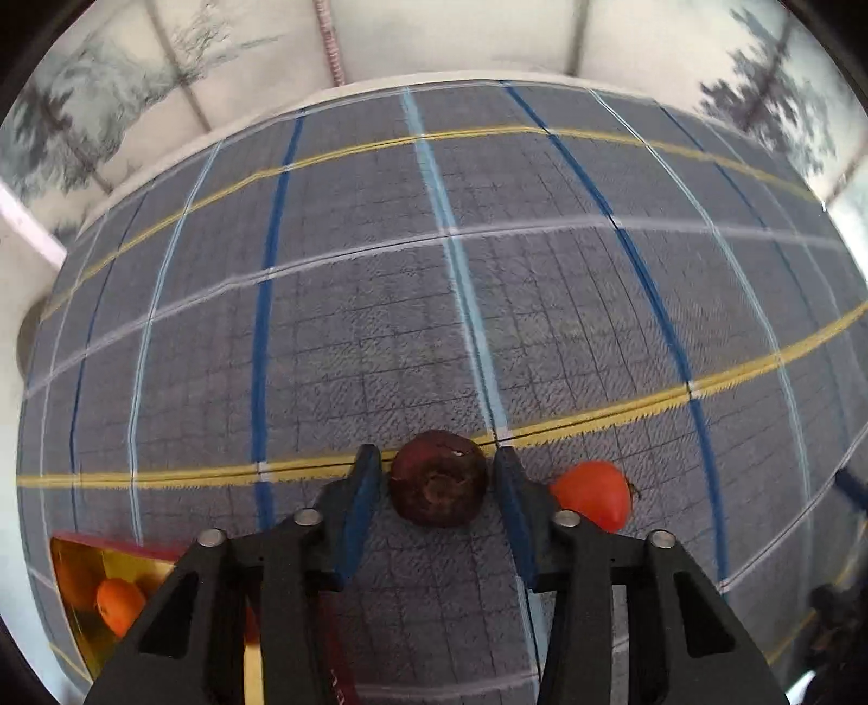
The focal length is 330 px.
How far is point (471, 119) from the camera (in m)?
0.205
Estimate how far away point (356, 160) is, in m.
0.191
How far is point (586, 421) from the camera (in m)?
0.125
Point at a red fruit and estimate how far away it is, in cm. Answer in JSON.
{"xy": [594, 497], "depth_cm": 9.2}
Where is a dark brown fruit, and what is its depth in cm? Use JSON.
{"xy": [438, 486], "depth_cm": 10.0}
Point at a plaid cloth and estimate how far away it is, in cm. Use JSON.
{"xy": [380, 304], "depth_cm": 14.8}
